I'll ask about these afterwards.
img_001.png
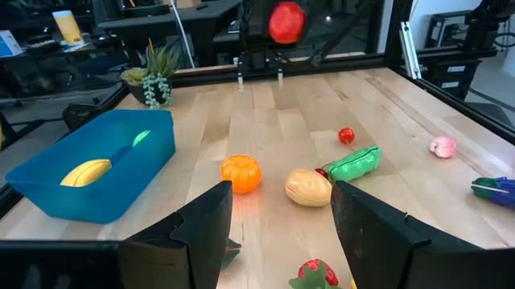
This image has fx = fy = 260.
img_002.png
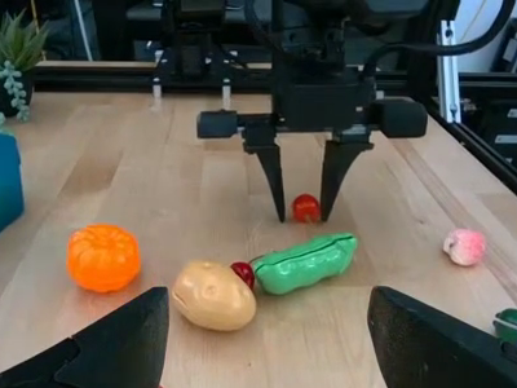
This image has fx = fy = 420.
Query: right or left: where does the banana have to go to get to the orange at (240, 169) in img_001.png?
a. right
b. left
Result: a.
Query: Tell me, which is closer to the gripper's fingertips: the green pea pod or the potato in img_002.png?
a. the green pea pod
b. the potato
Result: b.
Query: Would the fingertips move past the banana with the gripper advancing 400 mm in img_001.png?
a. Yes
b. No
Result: a.
